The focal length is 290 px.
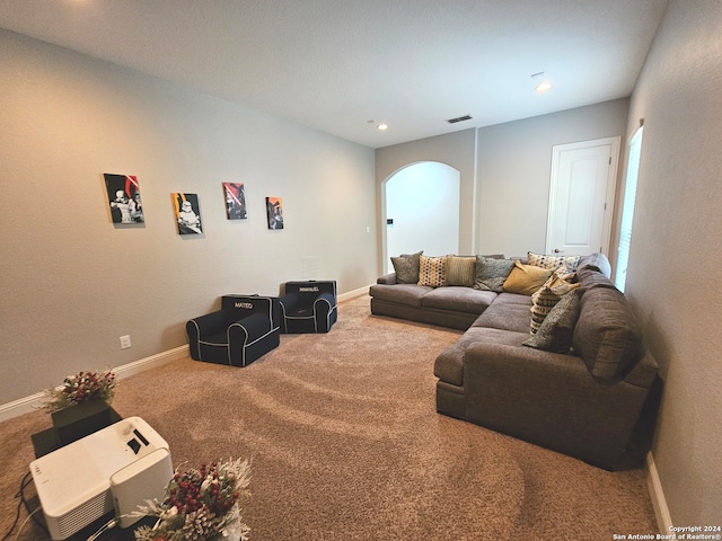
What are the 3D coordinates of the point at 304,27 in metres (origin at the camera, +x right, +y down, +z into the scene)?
(-0.42, -1.79, 2.14)

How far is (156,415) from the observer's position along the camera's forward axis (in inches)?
86.3

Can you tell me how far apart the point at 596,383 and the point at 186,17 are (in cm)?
340

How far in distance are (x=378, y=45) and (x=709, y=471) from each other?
304cm

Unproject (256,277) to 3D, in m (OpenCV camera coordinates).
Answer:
(-1.39, 0.10, 3.88)

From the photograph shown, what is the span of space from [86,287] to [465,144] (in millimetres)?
5202

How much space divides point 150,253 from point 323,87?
2.45m

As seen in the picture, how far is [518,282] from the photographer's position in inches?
144

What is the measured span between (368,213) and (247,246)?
2.76m

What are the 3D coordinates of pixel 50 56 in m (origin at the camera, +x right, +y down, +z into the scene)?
(-2.39, -1.64, 2.24)

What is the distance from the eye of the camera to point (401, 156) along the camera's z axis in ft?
18.1

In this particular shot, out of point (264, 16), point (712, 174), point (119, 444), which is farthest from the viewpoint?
point (264, 16)

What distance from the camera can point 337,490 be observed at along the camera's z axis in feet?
4.98

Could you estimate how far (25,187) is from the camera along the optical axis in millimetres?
2199

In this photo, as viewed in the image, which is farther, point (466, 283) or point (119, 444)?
point (466, 283)

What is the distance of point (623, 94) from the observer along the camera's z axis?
358 centimetres

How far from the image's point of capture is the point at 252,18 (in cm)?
204

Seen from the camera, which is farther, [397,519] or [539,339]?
[539,339]

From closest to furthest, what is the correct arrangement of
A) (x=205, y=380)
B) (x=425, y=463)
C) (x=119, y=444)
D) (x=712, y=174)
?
(x=712, y=174) → (x=119, y=444) → (x=425, y=463) → (x=205, y=380)

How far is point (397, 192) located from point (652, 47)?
5175 mm

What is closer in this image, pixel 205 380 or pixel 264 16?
pixel 264 16

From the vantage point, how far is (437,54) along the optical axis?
2.53 m

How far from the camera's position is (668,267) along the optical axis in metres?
1.52
